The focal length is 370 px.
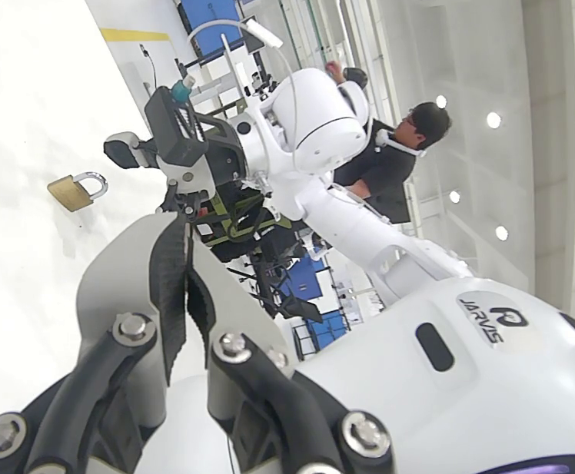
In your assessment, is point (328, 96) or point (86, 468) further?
point (328, 96)

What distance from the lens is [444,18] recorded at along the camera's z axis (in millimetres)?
5218

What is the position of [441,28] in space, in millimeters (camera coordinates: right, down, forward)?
(1983, -2715, 5302)

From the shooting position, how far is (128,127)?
2.202ft

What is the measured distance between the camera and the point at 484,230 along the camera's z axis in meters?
6.296

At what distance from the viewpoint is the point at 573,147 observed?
469.1 centimetres

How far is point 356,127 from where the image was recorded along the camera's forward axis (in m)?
0.413

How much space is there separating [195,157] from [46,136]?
22.9 cm

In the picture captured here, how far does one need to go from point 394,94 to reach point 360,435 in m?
6.406

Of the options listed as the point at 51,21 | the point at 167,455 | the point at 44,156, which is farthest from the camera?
the point at 51,21

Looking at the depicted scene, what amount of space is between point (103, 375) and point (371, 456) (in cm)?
5.7

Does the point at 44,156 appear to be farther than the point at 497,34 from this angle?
No

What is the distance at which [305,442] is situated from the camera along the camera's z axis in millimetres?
68

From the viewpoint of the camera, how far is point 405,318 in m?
0.498

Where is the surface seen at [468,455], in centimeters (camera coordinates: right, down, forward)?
(16.7, 20.3, 36.8)

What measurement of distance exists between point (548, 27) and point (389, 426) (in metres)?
5.257

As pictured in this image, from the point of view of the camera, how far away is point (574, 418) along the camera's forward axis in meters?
0.361

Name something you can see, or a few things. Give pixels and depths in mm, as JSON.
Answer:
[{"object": "lock", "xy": [79, 190], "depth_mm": 384}]
